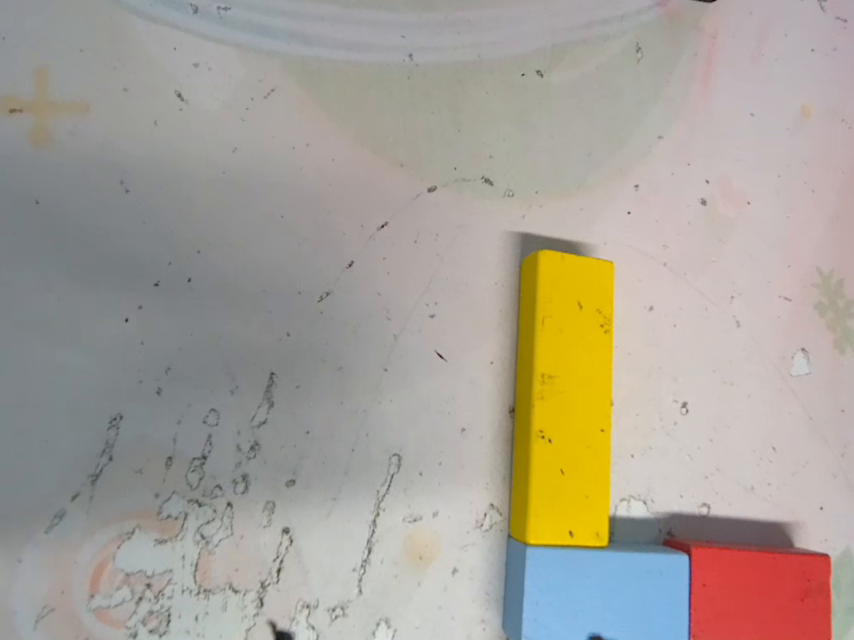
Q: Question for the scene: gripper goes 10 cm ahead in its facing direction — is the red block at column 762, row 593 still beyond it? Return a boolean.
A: false
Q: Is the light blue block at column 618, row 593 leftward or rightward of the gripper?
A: right
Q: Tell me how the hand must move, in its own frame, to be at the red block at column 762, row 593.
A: 11.2 cm to the right, then 8.5 cm down, then 7.6 cm forward
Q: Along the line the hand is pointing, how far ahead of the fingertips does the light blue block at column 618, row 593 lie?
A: about 6.6 cm
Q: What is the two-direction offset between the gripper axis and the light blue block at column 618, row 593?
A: 5.7 cm to the right, then 7.3 cm down
